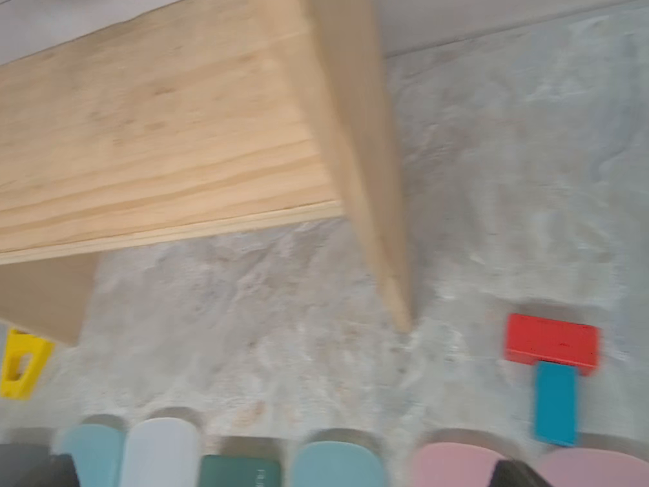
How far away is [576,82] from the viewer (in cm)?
45.2

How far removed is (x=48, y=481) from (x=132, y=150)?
0.250 m

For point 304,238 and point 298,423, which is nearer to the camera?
point 298,423

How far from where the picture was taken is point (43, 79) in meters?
0.362

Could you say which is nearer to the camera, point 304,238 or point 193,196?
point 193,196

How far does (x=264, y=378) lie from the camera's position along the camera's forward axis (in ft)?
1.388

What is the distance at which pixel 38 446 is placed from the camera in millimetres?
465

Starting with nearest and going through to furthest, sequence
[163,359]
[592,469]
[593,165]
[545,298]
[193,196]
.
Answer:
[193,196] → [592,469] → [545,298] → [593,165] → [163,359]

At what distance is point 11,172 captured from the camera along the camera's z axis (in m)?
0.323

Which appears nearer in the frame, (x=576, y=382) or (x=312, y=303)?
(x=576, y=382)

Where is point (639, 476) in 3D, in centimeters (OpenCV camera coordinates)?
(20.8, 14.4, 31.9)

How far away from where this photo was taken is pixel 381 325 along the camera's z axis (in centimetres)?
41.2

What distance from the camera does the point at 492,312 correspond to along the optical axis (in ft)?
1.277

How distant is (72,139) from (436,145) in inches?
13.72

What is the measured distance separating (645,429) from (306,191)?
291 mm

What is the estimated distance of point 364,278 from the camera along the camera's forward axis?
1.421ft

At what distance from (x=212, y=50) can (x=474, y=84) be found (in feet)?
1.002

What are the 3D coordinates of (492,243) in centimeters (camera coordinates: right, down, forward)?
(14.9, -0.1, 41.2)

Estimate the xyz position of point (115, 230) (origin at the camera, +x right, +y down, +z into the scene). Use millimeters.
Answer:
(-134, -8, 264)

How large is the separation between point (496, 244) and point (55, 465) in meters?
0.390

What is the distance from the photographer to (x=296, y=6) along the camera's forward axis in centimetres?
13.7

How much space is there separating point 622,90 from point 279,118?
0.359 metres

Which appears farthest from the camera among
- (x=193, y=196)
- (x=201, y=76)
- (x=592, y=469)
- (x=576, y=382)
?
(x=576, y=382)
